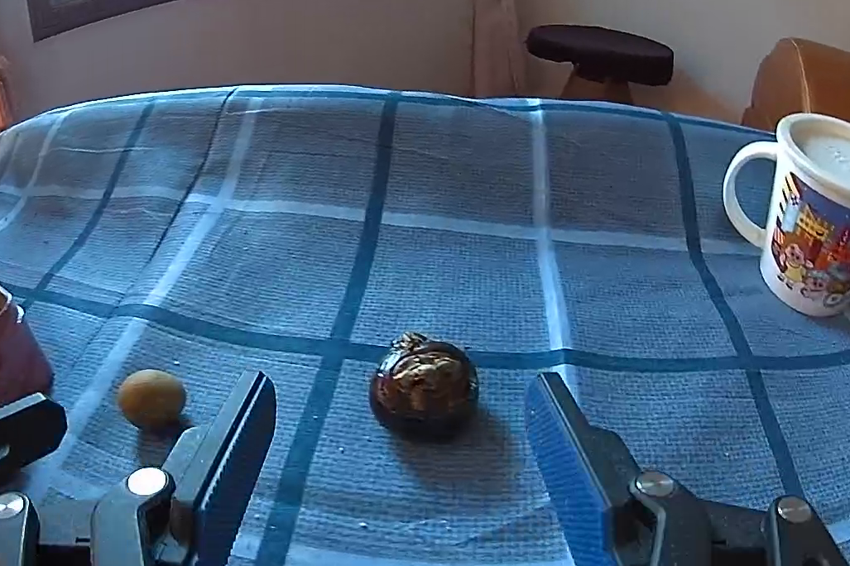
(1) Planning a pinch grasp: is the dark mangosteen at pixel (425,395) narrower than the 7 cm finger gap?
A: No
B: Yes
Solution: B
